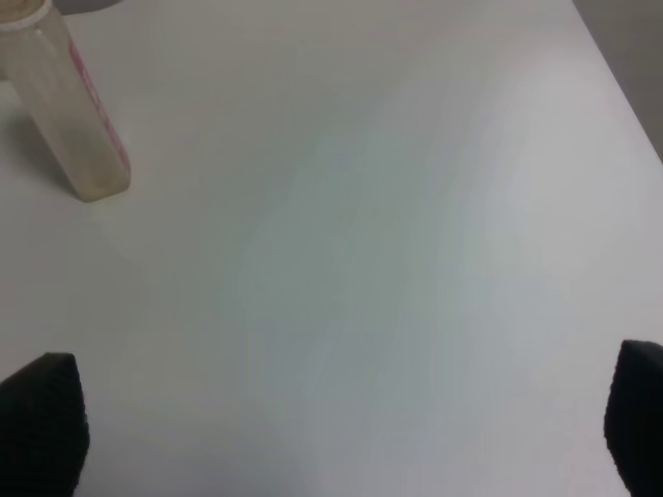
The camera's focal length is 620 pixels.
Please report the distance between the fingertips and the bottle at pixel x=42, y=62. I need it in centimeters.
Distance from the claw tips to the bottle at pixel x=42, y=62 is estimated at 31.3 cm.
